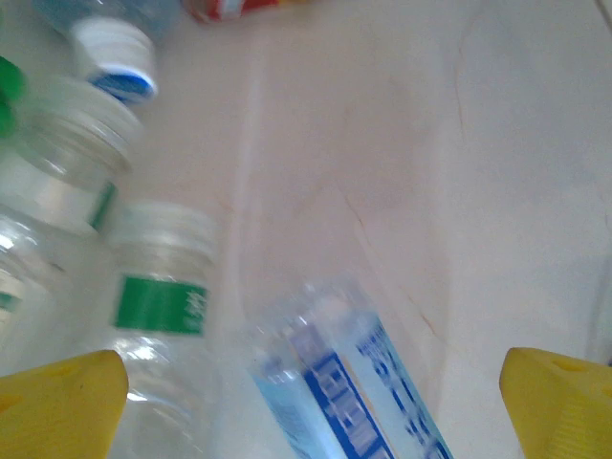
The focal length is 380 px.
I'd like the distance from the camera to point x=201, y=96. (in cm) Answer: 20.8
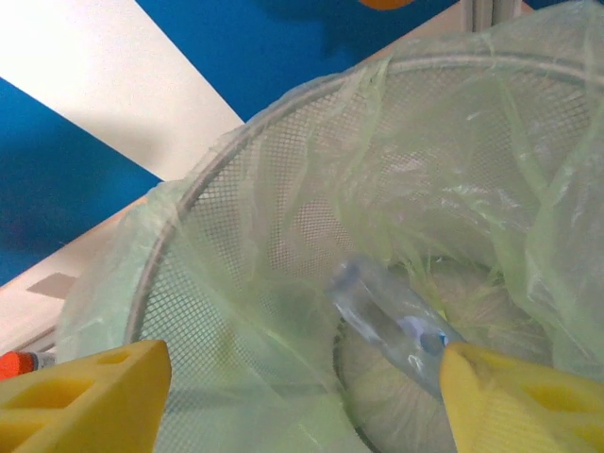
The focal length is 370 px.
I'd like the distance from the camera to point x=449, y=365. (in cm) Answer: 8.9
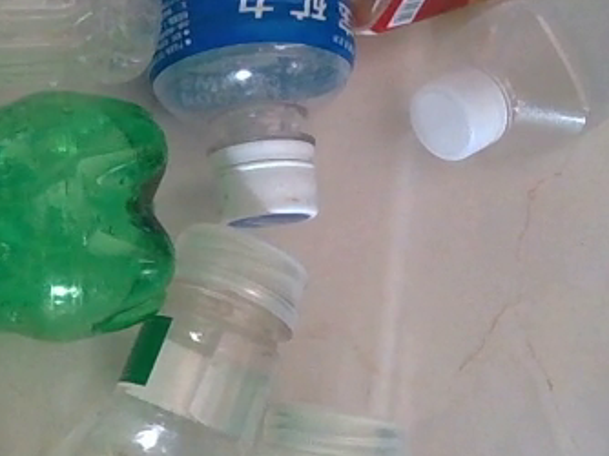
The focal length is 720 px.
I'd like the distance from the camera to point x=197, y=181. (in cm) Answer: 23.5
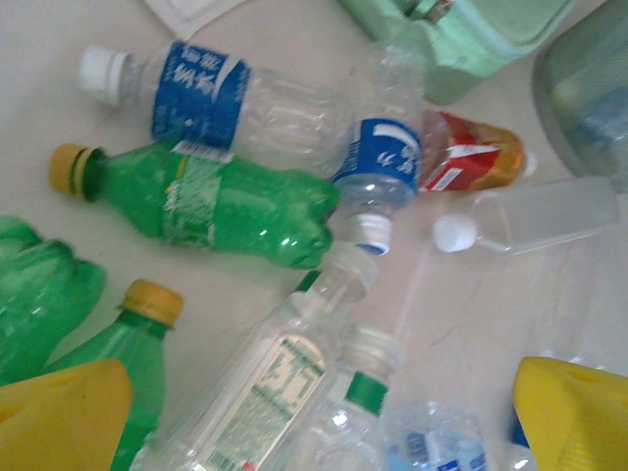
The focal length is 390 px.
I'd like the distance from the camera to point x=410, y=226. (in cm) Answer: 33.1
